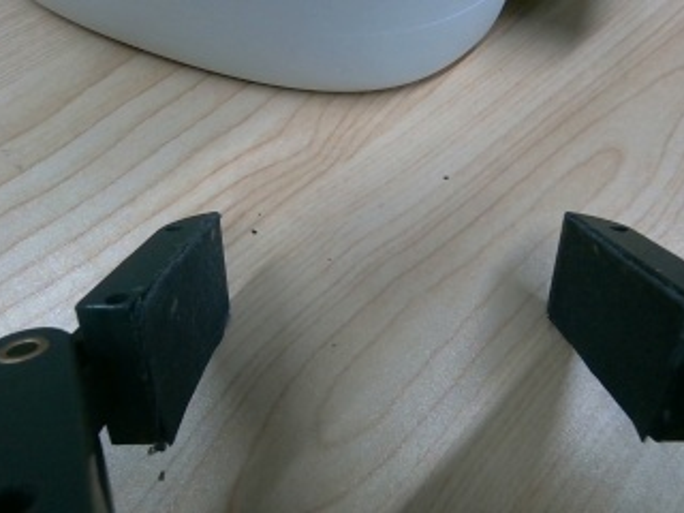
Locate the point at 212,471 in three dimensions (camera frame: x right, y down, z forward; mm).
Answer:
(-25, 42, 91)

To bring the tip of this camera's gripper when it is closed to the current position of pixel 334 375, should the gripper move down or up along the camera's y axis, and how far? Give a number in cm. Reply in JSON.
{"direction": "down", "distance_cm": 3.0}

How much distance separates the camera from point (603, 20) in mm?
142

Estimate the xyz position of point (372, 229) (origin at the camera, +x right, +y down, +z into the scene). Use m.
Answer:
(0.008, -0.007, 0.113)

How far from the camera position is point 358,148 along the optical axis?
0.123 metres

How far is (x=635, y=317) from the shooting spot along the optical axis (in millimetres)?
69

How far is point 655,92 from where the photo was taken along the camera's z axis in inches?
5.09

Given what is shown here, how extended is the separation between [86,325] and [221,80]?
9.2cm

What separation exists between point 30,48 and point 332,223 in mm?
109

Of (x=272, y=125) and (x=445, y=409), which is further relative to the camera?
(x=272, y=125)

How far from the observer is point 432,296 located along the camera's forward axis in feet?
0.346

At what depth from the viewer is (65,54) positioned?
139 millimetres

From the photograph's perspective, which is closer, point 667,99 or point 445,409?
point 445,409

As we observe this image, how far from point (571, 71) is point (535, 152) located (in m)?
0.033

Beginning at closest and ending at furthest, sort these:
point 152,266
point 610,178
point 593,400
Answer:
point 152,266, point 593,400, point 610,178

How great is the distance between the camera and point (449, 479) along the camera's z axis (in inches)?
3.51

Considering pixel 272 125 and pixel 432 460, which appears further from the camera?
pixel 272 125

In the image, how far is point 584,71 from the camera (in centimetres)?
13.3

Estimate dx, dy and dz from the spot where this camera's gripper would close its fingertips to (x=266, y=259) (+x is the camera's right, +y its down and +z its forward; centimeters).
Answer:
(-2.7, 0.5, 0.3)

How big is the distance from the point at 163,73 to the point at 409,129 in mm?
73

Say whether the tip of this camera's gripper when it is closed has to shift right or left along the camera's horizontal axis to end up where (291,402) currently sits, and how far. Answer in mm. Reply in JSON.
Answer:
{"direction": "left", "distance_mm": 19}

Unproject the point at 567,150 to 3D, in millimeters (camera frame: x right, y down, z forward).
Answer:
(60, -28, 122)

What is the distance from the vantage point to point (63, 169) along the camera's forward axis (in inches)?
4.81

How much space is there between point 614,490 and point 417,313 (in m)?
0.051

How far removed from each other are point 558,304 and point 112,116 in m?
0.123

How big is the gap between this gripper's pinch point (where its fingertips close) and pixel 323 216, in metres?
0.016

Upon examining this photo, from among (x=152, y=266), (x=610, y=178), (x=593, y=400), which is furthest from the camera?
(x=610, y=178)
